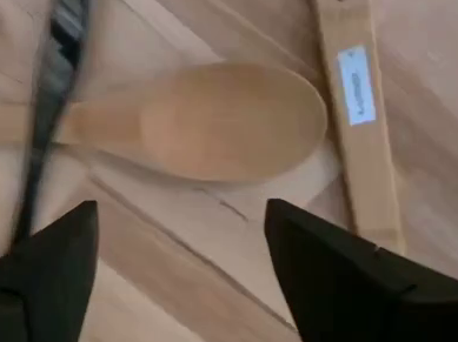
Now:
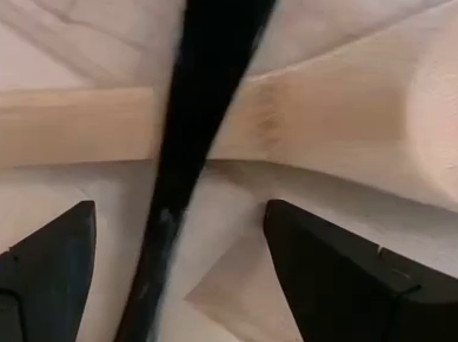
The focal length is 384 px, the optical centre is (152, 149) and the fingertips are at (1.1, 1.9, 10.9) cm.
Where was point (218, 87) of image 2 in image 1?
[52, 107]
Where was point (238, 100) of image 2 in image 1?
[65, 114]
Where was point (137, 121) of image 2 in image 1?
[20, 121]
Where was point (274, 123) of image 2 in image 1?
[83, 127]
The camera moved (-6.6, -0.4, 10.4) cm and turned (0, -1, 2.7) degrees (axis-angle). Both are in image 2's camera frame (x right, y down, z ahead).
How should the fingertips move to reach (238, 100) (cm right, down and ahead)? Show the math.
In image 1: (65, 114)
Lens distortion: small
Corrected for the turn = (65, 114) rotated by (0, 1, -2.7) degrees = (70, 118)
Parallax in x = 70 − 238 = -168 px
Pixels from centre = 70 − 152 = -82 px
Depth = (focal length × move right − pixels from centre × move ahead) / parallax = (384 × (-6.6) − (-82) × 10.4) / (-168) = (-2534.4 − (-852.8)) / (-168) = -1681.6 / (-168) = 10.0 cm
Right of the camera = (x − centre x) × depth / focal length = (238 − 152) × 10.0 / 384 = 2.2 cm
Down from the camera = (y − centre y) × depth / focal length = (100 − 149) × 10.0 / 384 = -1.3 cm
From the fingertips = (right, down, depth) − fingertips = (2.2, -1.3, 10.0) − (1.1, 1.9, 10.9) = (1.1, -3.2, -0.9) cm
Between the fingers? no
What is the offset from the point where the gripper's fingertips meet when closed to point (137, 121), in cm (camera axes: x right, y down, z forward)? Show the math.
In image 1: (20, 121)
Lens distortion: small
Corrected for the turn = (20, 121) rotated by (0, 1, -2.7) degrees = (26, 127)
Parallax in x = 26 − 137 = -111 px
Pixels from centre = 26 − 152 = -126 px
Depth = (focal length × move right − pixels from centre × move ahead) / parallax = (384 × (-6.6) − (-126) × 10.4) / (-111) = (-2534.4 − (-1310.4)) / (-111) = -1224 / (-111) = 11.0 cm
Right of the camera = (x − centre x) × depth / focal length = (137 − 152) × 11.0 / 384 = -0.4 cm
Down from the camera = (y − centre y) × depth / focal length = (121 − 149) × 11.0 / 384 = -0.8 cm
From the fingertips = (right, down, depth) − fingertips = (-0.4, -0.8, 11.0) − (1.1, 1.9, 10.9) = (-1.5, -2.7, 0.1) cm
Between the fingers? no
